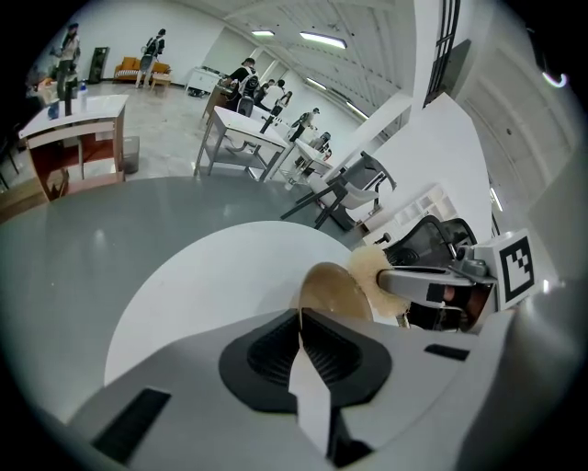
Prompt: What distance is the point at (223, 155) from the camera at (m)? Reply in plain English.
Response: Its depth is about 1.12 m.

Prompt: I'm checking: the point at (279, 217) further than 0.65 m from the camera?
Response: Yep.

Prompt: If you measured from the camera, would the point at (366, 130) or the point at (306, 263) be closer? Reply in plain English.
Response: Pretty sure it's the point at (306, 263).

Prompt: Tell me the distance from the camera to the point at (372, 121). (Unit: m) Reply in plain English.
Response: Approximately 1.69 m.

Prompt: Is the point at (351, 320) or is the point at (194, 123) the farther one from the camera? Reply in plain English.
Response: the point at (194, 123)

